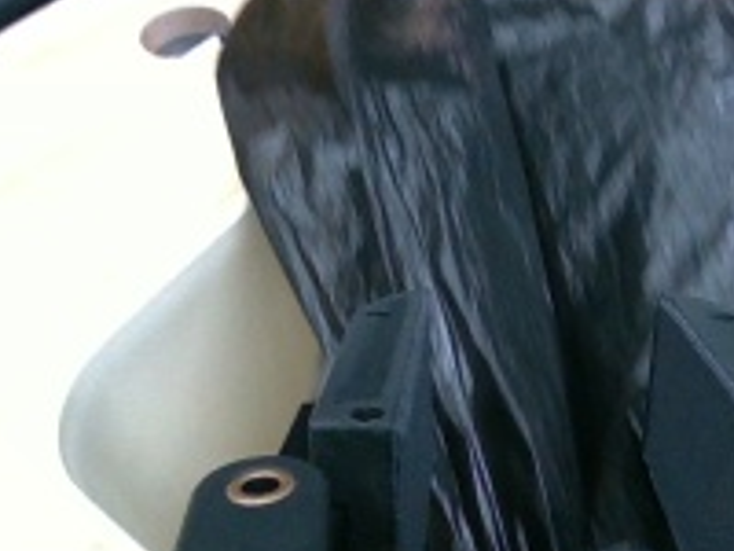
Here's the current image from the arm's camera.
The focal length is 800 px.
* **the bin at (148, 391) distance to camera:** 16 centimeters
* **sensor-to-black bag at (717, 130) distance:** 15 centimeters
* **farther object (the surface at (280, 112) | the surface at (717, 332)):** the surface at (280, 112)
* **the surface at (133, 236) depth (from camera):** 37 centimeters
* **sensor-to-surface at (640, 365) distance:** 13 centimeters
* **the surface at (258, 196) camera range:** 17 centimeters
